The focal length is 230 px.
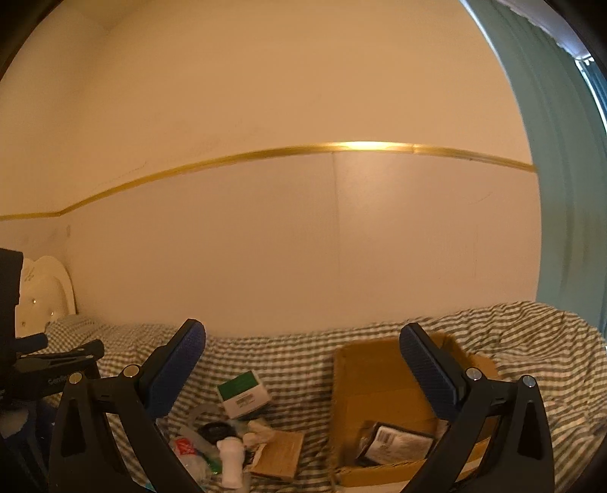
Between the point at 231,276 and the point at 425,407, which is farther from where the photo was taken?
the point at 231,276

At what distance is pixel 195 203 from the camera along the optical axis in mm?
524

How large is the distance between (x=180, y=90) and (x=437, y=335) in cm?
86.6

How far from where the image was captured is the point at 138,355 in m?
0.419

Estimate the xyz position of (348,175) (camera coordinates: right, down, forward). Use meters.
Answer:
(0.099, -0.177, 0.486)

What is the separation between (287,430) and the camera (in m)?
0.337

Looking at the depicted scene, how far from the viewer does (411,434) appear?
0.793 ft

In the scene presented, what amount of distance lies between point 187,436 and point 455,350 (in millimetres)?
473

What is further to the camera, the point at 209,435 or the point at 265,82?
the point at 265,82

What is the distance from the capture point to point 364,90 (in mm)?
448

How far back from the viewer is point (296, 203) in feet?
1.658

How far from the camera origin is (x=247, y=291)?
1.782 feet

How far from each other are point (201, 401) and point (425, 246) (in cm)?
60.5

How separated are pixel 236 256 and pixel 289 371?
284 mm

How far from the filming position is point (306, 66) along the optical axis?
0.447m

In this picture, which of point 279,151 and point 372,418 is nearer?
point 372,418

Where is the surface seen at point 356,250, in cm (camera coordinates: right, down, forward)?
(11.7, -1.2, 50.7)
